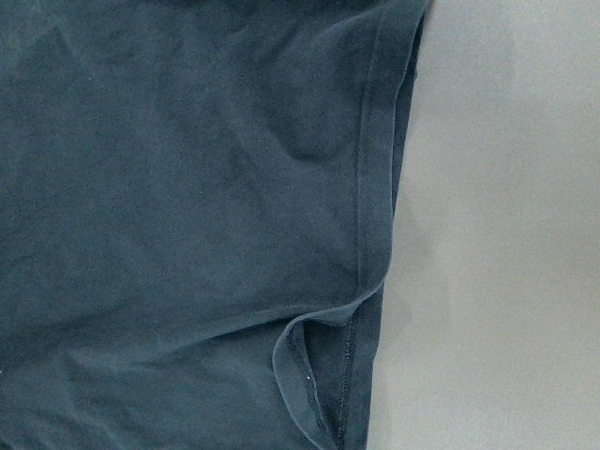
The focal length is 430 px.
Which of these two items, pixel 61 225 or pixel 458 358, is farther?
pixel 61 225

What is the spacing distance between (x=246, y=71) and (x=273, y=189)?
84 mm

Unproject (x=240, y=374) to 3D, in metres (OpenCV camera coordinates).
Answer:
(-0.044, 0.110, 0.315)

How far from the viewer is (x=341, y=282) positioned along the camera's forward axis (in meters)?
0.296

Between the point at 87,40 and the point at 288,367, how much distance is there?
11.15 inches

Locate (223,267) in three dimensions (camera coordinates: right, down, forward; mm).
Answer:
(-56, 32, 312)

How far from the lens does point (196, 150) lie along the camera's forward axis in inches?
12.23

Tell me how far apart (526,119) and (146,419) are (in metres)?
0.345

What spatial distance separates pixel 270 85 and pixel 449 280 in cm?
17.9

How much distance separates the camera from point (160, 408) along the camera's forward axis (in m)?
0.331

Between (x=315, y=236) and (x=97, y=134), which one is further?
(x=97, y=134)

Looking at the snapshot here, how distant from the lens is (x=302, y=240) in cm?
30.0

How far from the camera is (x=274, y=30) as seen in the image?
0.966 feet

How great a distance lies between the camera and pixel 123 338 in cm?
32.6

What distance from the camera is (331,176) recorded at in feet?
0.960

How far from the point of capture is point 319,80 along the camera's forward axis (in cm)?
29.0

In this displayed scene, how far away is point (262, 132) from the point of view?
0.991ft

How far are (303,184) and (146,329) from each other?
0.160 metres

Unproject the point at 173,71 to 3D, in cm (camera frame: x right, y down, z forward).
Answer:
(-9.2, -10.9, 31.2)

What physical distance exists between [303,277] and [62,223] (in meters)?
0.197

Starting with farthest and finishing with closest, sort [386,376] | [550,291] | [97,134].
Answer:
[97,134] → [386,376] → [550,291]

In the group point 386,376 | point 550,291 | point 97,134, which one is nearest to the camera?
point 550,291

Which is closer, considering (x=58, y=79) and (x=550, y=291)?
(x=550, y=291)
